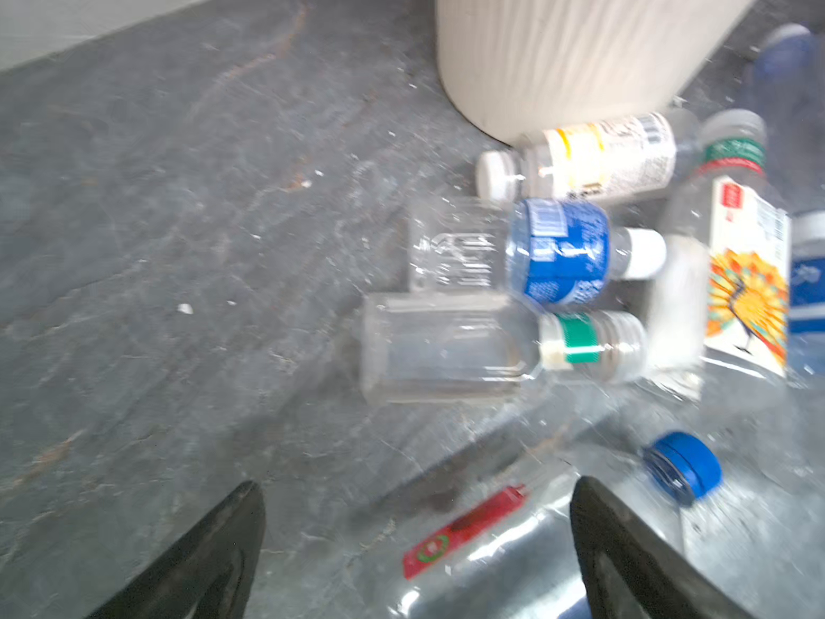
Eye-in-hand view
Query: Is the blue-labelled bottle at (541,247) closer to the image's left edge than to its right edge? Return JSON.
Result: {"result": "no"}
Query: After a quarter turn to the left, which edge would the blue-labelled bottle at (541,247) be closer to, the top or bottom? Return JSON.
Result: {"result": "top"}
